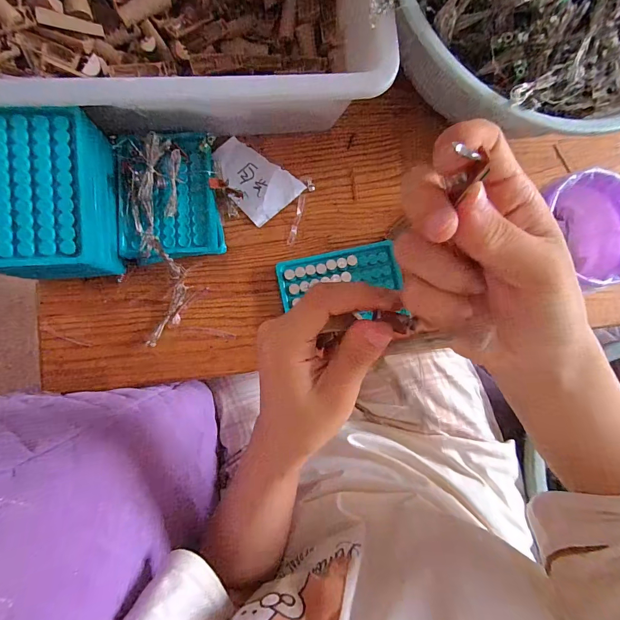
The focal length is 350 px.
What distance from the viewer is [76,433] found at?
22.1 centimetres

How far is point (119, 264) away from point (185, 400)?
0.497 feet

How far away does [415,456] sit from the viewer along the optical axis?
1.233ft

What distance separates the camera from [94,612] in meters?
0.201

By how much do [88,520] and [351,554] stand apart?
0.191 metres

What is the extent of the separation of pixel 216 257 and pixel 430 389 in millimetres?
280

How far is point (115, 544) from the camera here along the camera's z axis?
0.220m

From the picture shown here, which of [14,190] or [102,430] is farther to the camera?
[14,190]

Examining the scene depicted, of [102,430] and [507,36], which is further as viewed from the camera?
[507,36]

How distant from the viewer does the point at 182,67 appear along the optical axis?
1.092 feet

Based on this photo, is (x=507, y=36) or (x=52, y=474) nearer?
(x=52, y=474)

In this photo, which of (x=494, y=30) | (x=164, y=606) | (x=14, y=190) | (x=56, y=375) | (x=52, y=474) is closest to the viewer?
(x=52, y=474)

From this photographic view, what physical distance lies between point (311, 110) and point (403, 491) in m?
0.375

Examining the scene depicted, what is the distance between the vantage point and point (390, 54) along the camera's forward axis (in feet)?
0.949

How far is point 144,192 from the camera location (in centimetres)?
34.1

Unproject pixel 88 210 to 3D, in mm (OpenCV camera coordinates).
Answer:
(-189, -85, 291)

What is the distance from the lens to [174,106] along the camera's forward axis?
1.053ft

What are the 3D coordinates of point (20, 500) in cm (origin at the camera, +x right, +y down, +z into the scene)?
(-13.2, 8.7, 16.0)

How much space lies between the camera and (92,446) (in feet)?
0.714

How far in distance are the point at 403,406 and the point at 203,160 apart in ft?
1.126

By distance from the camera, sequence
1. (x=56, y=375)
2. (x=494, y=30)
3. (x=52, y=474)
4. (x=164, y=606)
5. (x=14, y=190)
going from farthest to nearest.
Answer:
(x=56, y=375)
(x=494, y=30)
(x=14, y=190)
(x=164, y=606)
(x=52, y=474)

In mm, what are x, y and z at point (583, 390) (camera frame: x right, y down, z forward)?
(142, 42, 192)

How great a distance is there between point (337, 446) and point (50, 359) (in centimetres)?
30.9
